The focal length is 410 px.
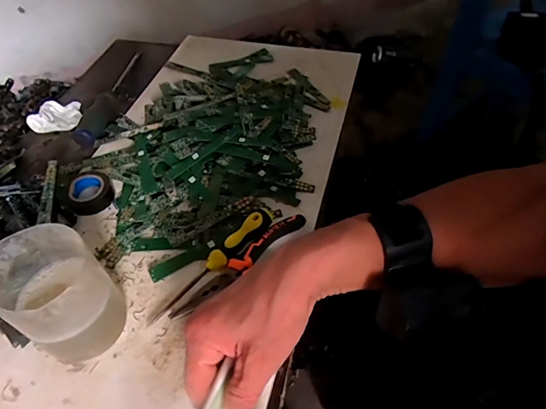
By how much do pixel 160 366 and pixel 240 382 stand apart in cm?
10.6

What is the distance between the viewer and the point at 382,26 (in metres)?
1.22

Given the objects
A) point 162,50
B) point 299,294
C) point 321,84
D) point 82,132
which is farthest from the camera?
point 162,50

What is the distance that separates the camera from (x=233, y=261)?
1.269 ft

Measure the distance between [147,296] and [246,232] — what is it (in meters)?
0.11

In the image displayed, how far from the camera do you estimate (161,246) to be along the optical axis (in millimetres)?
415

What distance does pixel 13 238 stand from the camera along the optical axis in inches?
12.00

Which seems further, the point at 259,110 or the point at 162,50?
the point at 162,50

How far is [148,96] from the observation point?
0.57 meters

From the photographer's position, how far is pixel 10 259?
12.20 inches

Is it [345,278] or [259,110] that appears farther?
[259,110]

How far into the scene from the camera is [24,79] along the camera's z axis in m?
1.14

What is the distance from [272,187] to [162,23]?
900mm

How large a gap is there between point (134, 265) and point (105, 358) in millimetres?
92

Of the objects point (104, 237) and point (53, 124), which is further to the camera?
point (53, 124)

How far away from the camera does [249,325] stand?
259mm

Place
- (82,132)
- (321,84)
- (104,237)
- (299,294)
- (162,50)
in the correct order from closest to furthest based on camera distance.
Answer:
(299,294) → (104,237) → (82,132) → (321,84) → (162,50)

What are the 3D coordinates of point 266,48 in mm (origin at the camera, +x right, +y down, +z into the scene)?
(-10, -241, 628)

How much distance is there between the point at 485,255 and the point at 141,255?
1.013 feet

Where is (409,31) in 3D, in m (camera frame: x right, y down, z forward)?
(0.395, -0.500, 1.178)

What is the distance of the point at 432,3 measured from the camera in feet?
3.60

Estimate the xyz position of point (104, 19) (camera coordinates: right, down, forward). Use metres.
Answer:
(-0.459, -0.505, 1.108)

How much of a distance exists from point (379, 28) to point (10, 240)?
1.20 m
